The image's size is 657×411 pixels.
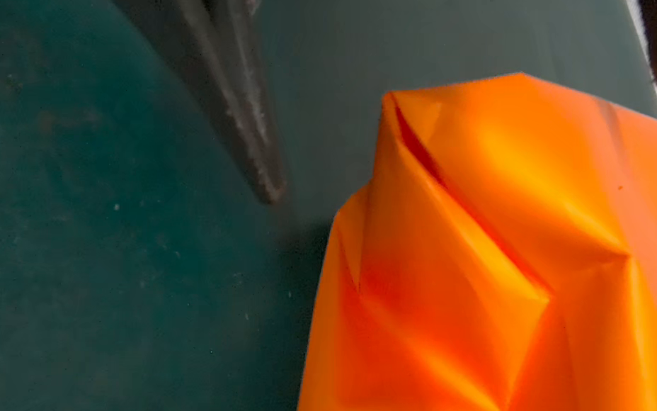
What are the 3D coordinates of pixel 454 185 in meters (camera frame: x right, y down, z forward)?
(0.028, -0.003, 0.109)

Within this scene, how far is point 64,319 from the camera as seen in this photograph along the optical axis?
0.392 ft

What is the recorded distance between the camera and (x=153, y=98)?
16.0 cm

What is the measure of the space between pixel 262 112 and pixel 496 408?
85 millimetres

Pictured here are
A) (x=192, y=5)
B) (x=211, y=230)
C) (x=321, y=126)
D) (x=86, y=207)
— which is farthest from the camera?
(x=321, y=126)

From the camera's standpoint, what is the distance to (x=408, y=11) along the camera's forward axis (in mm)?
268

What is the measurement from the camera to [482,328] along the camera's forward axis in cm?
10.6

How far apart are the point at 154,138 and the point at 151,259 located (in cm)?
3.8

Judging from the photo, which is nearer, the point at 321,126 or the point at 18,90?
the point at 18,90

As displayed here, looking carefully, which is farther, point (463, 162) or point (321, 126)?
point (321, 126)

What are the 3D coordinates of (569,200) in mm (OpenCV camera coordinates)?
(50, 0, 102)

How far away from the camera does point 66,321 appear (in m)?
0.120

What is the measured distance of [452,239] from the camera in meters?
0.107

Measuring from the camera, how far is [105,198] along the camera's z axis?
138 millimetres

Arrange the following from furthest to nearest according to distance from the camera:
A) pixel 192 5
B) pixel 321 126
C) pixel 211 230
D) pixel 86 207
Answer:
pixel 321 126, pixel 211 230, pixel 86 207, pixel 192 5

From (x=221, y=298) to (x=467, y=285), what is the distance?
0.259 feet

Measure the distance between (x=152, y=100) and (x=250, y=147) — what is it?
2.54 inches

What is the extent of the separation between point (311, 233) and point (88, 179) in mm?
78

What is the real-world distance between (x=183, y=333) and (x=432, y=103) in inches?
3.59

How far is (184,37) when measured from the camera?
99 millimetres

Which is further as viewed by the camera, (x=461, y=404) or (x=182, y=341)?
(x=182, y=341)

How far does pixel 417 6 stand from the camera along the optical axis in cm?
27.4

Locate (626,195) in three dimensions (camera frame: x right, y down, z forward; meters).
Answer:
(0.067, -0.001, 0.112)
